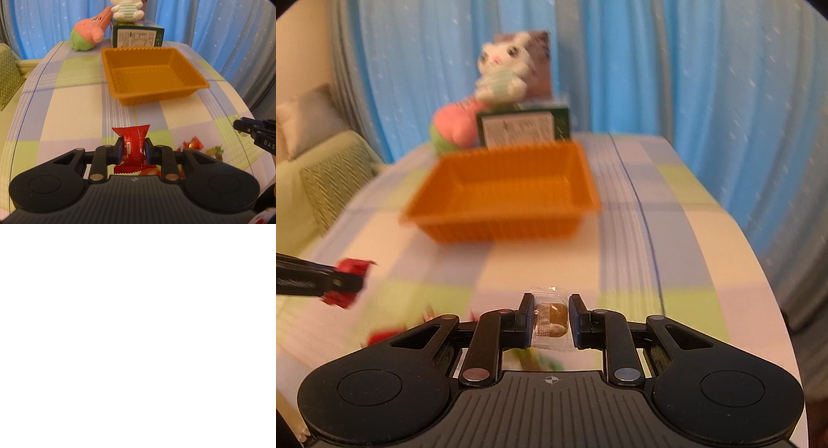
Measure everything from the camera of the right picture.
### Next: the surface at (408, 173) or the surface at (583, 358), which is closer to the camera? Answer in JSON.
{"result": "surface at (583, 358)"}

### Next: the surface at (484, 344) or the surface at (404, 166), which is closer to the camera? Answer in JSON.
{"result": "surface at (484, 344)"}

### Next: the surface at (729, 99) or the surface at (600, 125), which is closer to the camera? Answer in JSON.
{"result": "surface at (729, 99)"}

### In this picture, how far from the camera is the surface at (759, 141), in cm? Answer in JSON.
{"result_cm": 57.4}

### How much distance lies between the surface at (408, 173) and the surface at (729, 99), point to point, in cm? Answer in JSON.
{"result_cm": 93.6}

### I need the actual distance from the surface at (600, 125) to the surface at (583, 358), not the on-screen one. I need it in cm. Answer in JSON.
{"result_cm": 76.5}

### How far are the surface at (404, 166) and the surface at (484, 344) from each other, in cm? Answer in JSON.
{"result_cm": 71.6}

